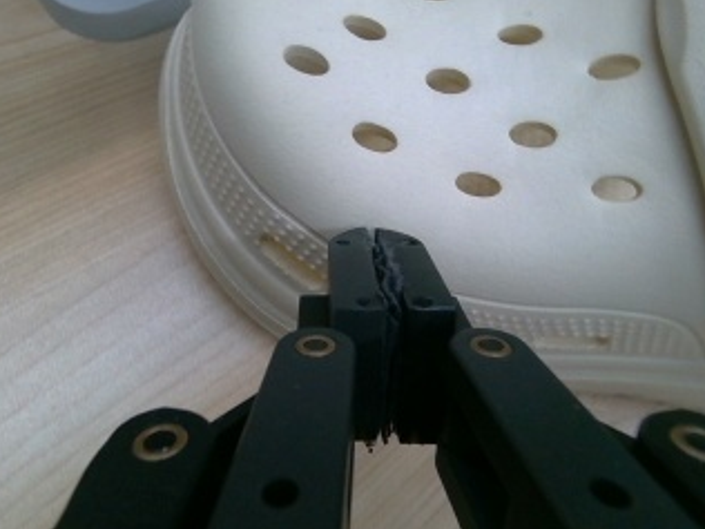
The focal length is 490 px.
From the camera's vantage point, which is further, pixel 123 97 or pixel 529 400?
pixel 123 97

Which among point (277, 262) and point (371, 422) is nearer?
point (371, 422)

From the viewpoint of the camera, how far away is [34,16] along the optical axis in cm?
15.8

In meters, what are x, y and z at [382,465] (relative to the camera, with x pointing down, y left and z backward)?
(0.058, -0.009, -0.141)

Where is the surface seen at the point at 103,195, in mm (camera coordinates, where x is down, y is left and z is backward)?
(-21, 77, -145)

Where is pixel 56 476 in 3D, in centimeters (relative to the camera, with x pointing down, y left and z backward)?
(5.4, 7.6, -11.9)

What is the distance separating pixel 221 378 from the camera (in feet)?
0.45

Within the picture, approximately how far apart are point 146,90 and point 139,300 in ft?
0.24

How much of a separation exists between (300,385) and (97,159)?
0.397 ft

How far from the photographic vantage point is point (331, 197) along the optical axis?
0.386ft

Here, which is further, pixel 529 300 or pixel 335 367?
pixel 529 300

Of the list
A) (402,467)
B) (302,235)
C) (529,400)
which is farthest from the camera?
(402,467)

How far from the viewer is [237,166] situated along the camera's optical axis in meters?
0.12

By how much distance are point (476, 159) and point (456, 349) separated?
0.07m

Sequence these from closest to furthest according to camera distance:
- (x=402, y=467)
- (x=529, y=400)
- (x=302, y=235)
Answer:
(x=529, y=400), (x=302, y=235), (x=402, y=467)

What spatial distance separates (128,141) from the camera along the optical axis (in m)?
0.15

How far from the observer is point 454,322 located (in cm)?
8.3

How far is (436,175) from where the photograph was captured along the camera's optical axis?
125 mm

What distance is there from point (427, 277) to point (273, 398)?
1.59 inches

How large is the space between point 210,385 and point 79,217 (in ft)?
0.21

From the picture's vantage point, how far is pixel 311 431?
57mm

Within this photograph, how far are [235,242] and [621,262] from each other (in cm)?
9.4

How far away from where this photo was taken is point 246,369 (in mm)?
139
